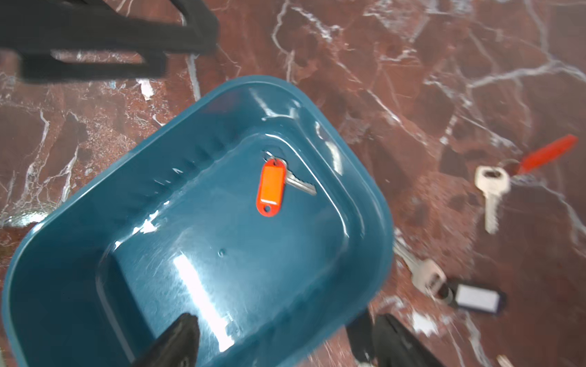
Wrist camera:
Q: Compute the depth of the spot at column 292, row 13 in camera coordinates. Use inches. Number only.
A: 9.7
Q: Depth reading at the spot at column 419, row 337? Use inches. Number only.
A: 7.4
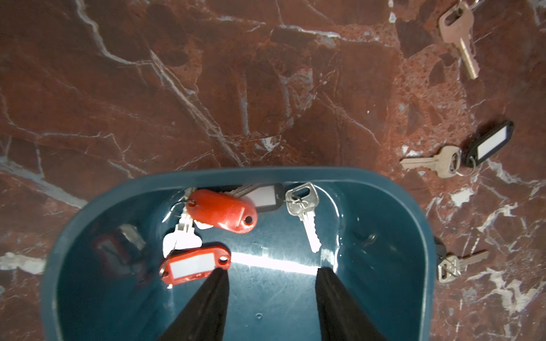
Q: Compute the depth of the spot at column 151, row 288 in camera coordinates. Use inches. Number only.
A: 5.1
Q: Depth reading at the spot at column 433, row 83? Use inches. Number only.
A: 5.8
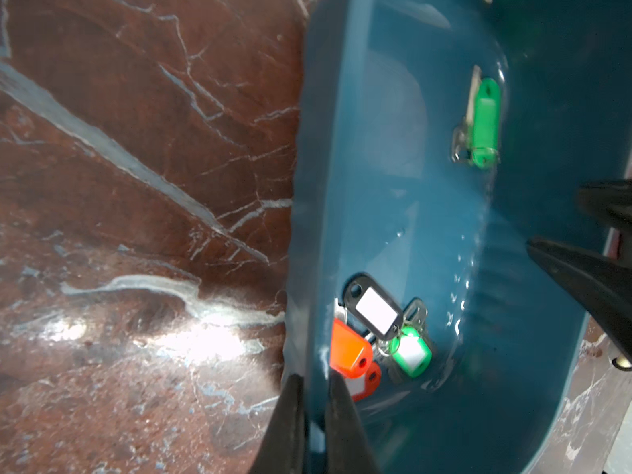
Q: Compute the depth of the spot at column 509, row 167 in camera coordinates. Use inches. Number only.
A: 6.8
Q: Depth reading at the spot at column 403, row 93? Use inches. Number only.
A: 5.6
